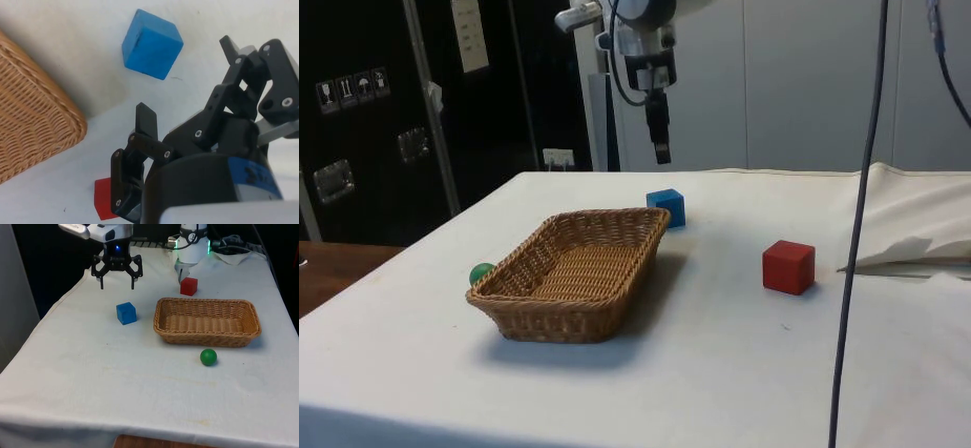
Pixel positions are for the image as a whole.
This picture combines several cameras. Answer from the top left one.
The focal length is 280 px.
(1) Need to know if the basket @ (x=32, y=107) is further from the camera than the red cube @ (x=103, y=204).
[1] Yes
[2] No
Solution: [2]
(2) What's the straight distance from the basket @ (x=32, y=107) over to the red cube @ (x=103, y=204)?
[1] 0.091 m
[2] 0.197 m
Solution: [2]
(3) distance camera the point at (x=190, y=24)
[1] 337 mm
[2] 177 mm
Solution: [1]
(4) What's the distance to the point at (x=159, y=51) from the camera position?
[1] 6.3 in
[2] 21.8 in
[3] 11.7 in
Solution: [3]
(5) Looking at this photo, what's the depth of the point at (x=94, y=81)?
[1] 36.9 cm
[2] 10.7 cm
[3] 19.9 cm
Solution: [1]
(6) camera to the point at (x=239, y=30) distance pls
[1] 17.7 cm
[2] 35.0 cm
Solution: [2]
